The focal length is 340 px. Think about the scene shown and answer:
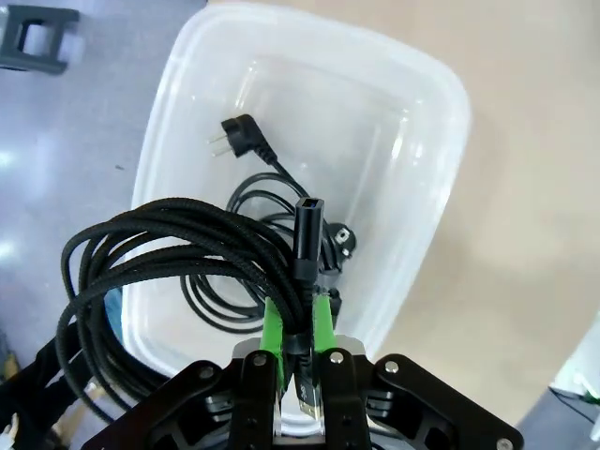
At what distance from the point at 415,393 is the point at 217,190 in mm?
285

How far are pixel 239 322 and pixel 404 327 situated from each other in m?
0.187

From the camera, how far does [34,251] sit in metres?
1.547

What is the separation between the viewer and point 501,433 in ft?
0.219

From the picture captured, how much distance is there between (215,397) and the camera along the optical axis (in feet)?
0.308

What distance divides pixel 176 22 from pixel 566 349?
1.541 meters

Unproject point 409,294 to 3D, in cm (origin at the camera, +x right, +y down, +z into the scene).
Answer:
(12.1, 7.0, 35.6)

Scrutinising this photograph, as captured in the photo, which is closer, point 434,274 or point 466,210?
point 466,210

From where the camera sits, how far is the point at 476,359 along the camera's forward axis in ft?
1.208

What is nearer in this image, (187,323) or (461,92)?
(461,92)

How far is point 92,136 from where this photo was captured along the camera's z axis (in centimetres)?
130.8

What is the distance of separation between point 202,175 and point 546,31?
399 mm

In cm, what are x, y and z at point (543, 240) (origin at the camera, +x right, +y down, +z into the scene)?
(27.7, 1.1, 31.5)

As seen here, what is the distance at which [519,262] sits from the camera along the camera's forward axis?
0.327 metres

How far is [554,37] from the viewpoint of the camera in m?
0.249

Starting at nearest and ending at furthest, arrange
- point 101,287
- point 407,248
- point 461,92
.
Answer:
point 101,287 < point 461,92 < point 407,248

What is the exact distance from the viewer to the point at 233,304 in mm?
369
